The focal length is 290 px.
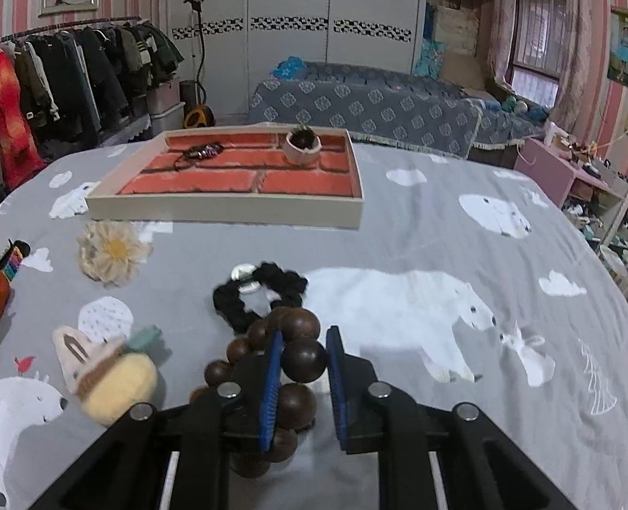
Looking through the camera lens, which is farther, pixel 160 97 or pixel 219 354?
pixel 160 97

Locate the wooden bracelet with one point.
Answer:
(296,359)

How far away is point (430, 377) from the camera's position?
171 mm

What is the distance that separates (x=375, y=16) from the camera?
2.447 meters

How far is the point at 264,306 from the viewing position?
0.215 metres

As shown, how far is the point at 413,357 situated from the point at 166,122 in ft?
10.157

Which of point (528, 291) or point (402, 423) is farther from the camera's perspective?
point (528, 291)

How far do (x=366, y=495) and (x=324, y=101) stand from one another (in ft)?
5.196

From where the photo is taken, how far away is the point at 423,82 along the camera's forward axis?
2.688 m

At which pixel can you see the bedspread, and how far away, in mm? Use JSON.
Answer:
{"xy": [420, 241], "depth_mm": 280}

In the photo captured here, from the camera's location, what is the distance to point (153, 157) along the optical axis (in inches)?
16.84

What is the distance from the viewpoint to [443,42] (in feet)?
8.529

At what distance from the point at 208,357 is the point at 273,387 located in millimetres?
116

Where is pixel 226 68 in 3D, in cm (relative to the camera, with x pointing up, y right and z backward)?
(225.1, -102.8, -288.0)

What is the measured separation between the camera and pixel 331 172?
0.394m

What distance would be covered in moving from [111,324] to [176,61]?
271.9cm

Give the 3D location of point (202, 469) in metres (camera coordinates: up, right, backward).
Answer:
(-0.043, -0.022, -0.043)

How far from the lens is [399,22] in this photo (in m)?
2.470
